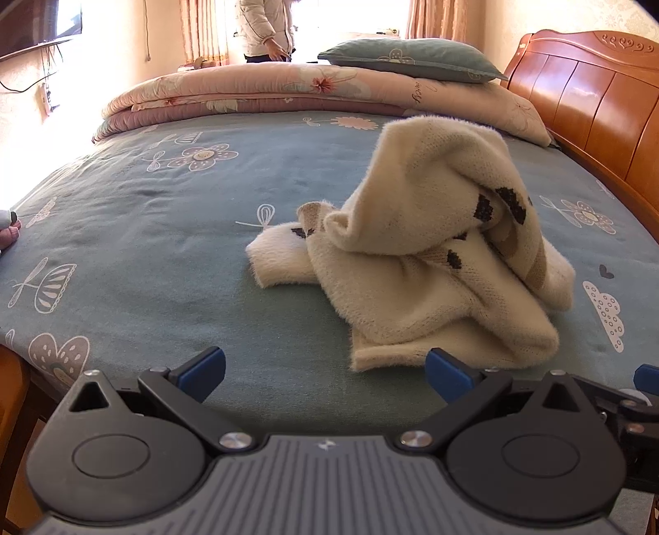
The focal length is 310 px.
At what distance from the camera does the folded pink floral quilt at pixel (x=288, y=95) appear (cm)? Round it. The depth is 94 cm.
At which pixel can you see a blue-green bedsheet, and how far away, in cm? (x=164, y=246), 39 cm
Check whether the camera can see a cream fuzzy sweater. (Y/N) Y
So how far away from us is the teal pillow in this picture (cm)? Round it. The depth is 88 cm.
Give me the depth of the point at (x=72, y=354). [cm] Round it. The camera is 26 cm from the point at (x=72, y=354).
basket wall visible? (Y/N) N
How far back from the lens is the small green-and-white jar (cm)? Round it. I can't spot any small green-and-white jar.
